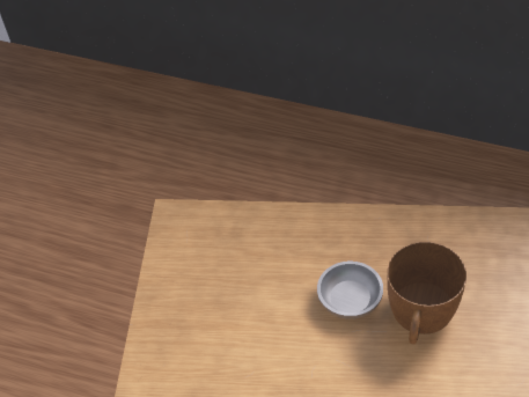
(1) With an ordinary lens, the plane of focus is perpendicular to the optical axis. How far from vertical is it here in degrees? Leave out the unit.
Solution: 49
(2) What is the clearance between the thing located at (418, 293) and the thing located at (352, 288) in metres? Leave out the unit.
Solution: 0.008
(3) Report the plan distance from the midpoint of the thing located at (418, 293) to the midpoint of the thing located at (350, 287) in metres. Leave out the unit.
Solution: 0.096
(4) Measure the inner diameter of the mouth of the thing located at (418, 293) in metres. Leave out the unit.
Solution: 0.096
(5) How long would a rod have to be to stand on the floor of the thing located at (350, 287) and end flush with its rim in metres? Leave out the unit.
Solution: 0.021
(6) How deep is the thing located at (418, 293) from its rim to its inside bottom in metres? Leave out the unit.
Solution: 0.076
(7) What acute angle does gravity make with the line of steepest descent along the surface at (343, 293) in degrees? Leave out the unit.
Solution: 90
